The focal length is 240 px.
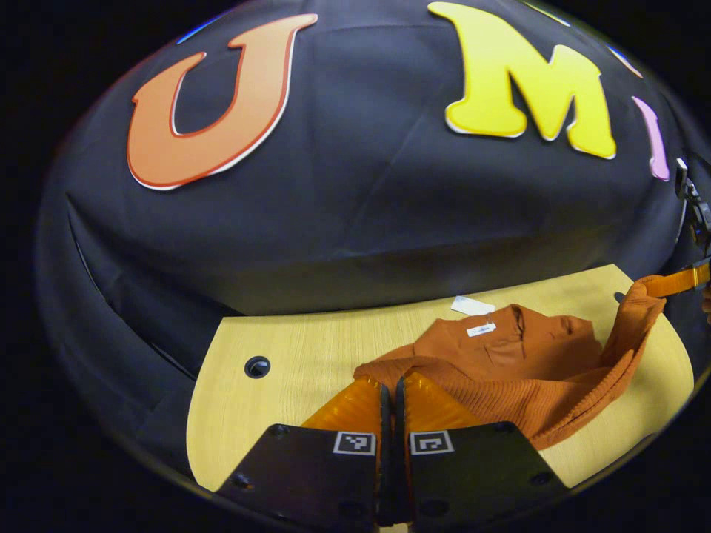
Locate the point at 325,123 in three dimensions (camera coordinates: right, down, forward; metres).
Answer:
(-0.038, -0.167, 0.203)

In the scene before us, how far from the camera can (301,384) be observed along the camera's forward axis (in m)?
0.336

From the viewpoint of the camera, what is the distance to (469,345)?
1.079 feet

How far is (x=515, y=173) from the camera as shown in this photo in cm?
22.9

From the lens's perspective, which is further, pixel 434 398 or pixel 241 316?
pixel 241 316

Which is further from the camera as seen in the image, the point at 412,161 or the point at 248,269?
the point at 248,269

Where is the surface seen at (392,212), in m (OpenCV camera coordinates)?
(0.043, -0.074, 0.275)

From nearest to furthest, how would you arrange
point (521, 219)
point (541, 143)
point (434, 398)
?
point (434, 398) → point (541, 143) → point (521, 219)

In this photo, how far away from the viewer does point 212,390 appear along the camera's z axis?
1.080ft

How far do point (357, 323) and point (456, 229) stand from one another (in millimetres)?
256

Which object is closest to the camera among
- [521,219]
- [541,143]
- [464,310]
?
[541,143]

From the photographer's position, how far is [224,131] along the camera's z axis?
0.635 ft

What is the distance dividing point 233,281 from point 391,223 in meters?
0.281

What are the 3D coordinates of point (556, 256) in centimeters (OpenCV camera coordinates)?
(38.9, -2.5, 34.0)

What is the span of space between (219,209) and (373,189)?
0.198 meters

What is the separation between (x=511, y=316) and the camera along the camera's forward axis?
353mm

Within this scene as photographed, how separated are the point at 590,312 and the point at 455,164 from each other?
45.6 cm

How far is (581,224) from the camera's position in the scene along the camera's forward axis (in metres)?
0.276

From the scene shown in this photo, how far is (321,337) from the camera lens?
0.410m

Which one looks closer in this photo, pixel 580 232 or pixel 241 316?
pixel 580 232

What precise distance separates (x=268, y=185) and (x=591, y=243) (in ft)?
1.972

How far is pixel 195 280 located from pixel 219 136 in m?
0.286

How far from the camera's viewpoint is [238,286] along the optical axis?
0.379 metres
